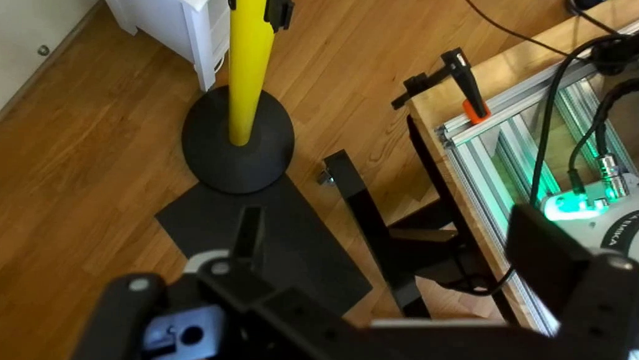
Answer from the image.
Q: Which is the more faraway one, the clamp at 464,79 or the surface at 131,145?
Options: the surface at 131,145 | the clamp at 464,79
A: the surface at 131,145
